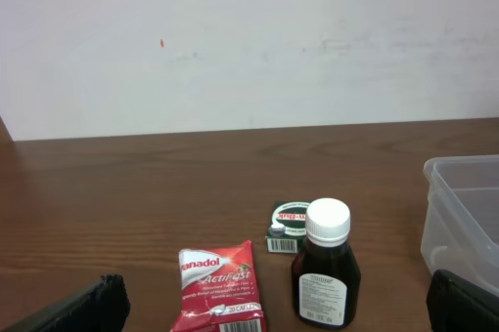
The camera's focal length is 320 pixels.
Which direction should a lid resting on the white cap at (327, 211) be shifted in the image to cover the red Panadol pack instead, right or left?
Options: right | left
left
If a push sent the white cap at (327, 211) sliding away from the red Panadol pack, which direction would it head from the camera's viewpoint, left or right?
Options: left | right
right
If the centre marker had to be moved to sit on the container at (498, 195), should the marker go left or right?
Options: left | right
right
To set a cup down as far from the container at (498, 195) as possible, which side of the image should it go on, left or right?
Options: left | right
left
